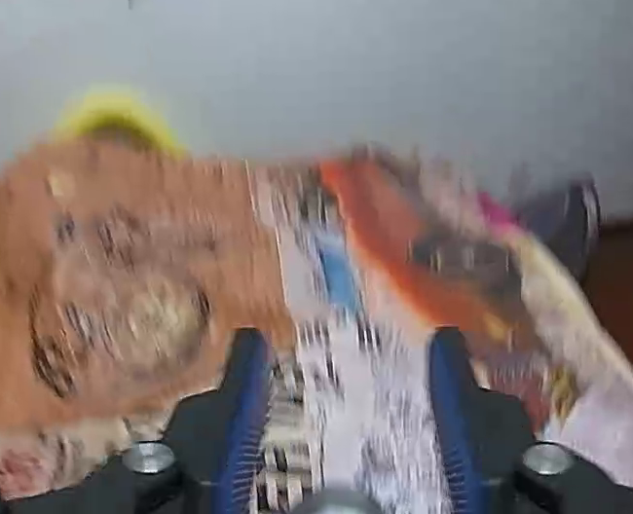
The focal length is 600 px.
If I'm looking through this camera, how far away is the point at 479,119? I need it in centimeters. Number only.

170

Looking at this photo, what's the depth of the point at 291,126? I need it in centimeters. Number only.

157

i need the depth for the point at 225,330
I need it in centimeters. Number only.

64

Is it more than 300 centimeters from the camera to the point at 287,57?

No

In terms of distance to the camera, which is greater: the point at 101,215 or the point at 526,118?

point at 526,118

